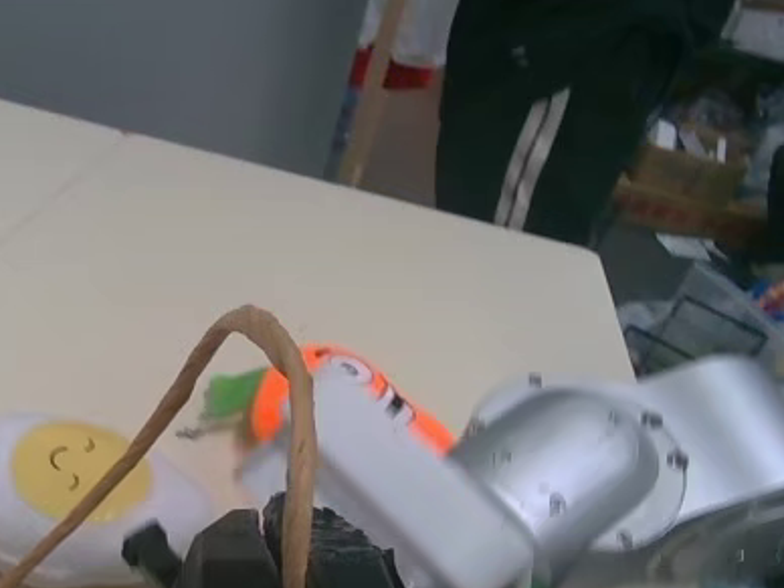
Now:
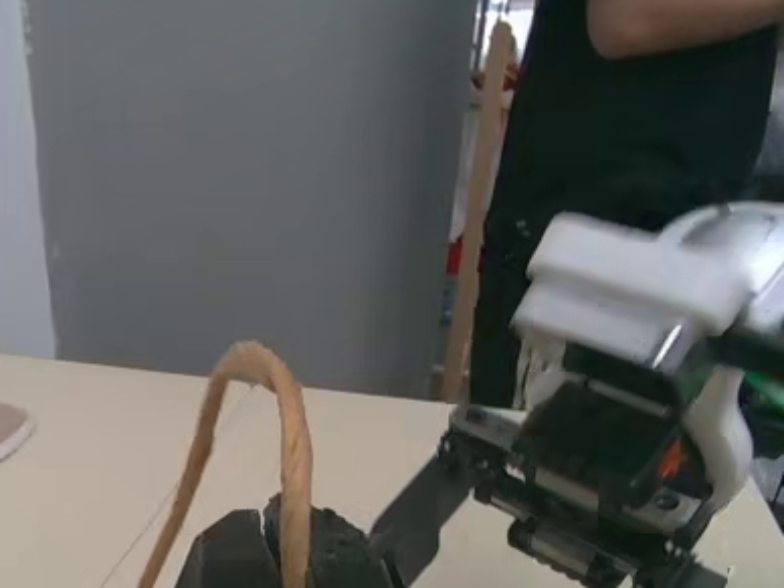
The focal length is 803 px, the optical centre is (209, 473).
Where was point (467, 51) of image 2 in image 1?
out of view
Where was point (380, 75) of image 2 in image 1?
out of view
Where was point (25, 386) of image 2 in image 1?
out of view
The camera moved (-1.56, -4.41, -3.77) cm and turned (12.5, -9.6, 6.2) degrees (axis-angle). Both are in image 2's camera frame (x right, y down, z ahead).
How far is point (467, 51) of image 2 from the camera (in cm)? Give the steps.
Same point in image 1: out of view, so can't triangulate
Estimated depth ~ 92.6 cm
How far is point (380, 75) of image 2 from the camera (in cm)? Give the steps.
Same point in image 1: out of view, so can't triangulate
Estimated depth ~ 91.4 cm
